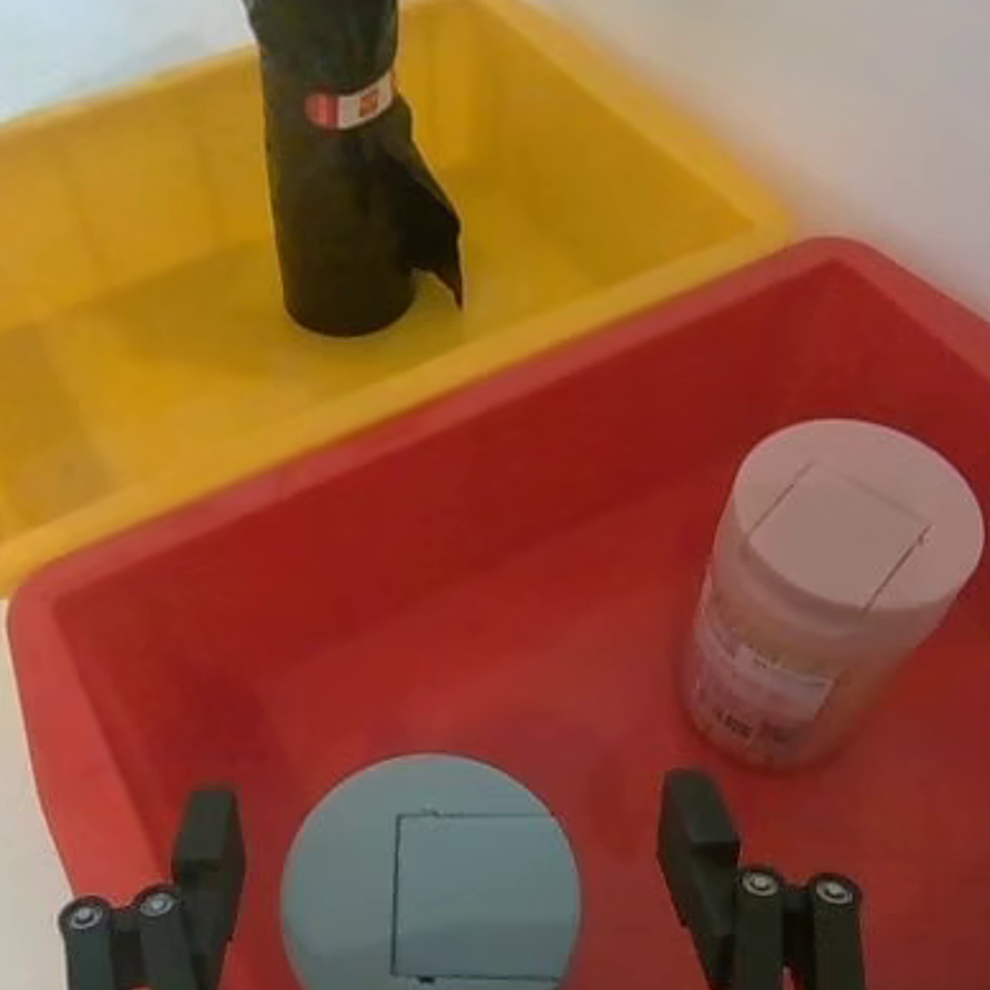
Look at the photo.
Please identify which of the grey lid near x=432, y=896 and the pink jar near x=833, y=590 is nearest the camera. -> The grey lid
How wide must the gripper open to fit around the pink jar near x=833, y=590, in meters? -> 0.05 m
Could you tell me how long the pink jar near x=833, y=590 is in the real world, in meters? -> 0.08 m
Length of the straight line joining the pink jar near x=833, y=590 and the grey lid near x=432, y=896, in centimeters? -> 10 cm
